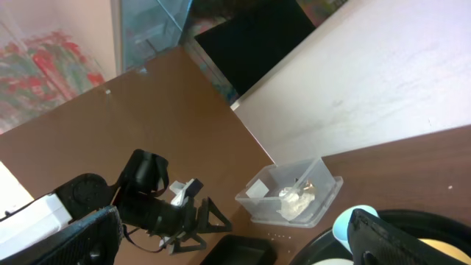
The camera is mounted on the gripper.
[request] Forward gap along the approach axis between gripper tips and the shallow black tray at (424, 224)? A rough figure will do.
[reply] ~9 inches.
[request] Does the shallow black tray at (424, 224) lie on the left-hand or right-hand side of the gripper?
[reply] Right.
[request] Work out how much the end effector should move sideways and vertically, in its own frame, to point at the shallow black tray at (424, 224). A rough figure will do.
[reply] 12 inches to the right and 9 inches down.
